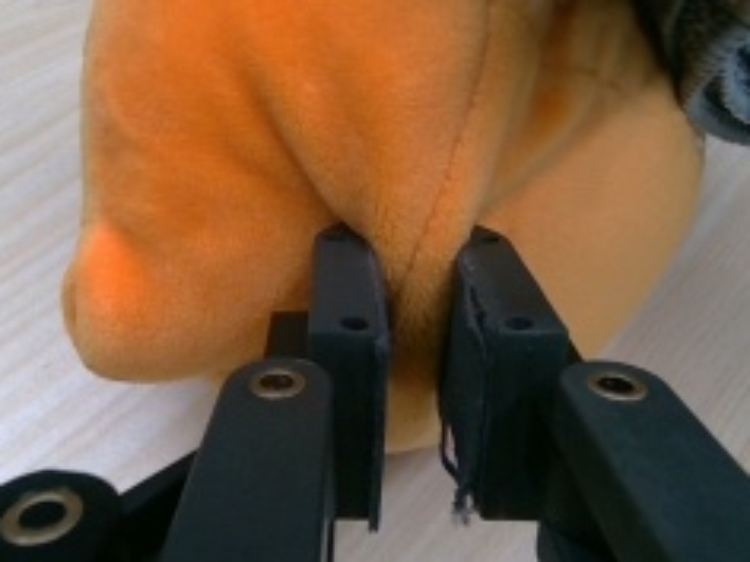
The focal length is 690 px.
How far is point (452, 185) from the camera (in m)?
0.096
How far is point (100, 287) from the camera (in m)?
0.108
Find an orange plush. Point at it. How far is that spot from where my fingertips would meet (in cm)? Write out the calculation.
Where the fingertips would meet: at (405, 290), depth: about 11.4 cm
Orange plush: at (347, 71), depth: about 11.3 cm
Ahead = object depth - fingertip depth = 11.3 - 11.4 = -0.1 cm
Right of the fingertips: about -0.9 cm
Down from the fingertips: about -3.6 cm
Distance = sqrt(ahead^2 + right^2 + down^2) = sqrt((-0.1)^2 + (-0.9)^2 + (-3.6)^2) = 3.7 cm
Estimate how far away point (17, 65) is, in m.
0.248
